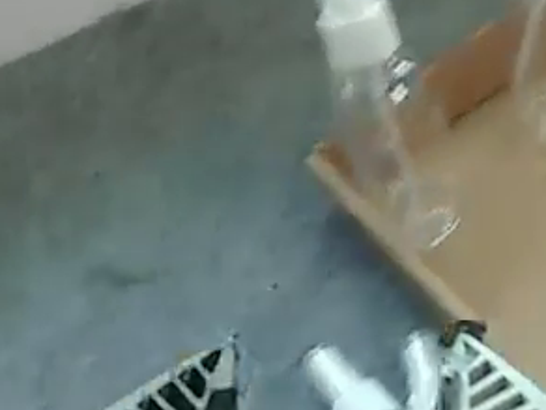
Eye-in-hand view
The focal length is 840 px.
Looking at this photo, what's the depth of the surface at (240, 332)?

360 millimeters.

How far away does the surface at (221, 145) sit from the point where this was shot?

419 millimeters.

Estimate the distance that separates the surface at (221, 145) and the surface at (49, 197).

95 millimeters.

